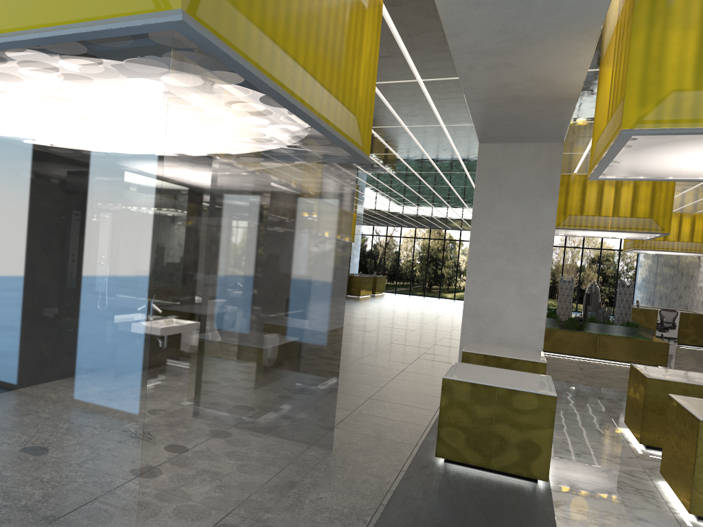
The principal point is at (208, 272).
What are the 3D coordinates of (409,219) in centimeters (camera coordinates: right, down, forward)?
(1446, -384, 4224)

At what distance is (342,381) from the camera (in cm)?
1233

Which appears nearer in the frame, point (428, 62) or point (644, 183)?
point (428, 62)

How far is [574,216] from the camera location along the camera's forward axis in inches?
738

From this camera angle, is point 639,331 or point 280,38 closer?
point 280,38

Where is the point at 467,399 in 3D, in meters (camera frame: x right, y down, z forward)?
(3.28, 1.62, 7.45)

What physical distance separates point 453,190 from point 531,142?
13.2m

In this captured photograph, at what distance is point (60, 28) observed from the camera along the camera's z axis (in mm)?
3829

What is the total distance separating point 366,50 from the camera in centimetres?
712

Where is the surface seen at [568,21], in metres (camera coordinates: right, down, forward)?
(3.94, -2.75, 6.42)

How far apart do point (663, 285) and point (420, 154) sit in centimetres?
2764

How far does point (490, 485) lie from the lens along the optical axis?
704cm

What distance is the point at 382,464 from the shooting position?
24.4ft

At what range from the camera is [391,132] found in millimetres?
14880

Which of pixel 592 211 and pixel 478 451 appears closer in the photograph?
pixel 478 451

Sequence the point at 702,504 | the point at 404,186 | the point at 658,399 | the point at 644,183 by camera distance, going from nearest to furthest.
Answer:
the point at 702,504 < the point at 658,399 < the point at 644,183 < the point at 404,186

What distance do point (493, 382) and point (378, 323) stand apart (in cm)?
1775

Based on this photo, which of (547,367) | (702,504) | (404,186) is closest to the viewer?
(702,504)

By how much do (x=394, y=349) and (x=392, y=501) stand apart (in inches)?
466

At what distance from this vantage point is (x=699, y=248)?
25.8m

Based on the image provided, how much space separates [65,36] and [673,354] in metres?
26.7

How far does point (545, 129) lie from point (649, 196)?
9.68 metres

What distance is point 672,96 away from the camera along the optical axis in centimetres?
600
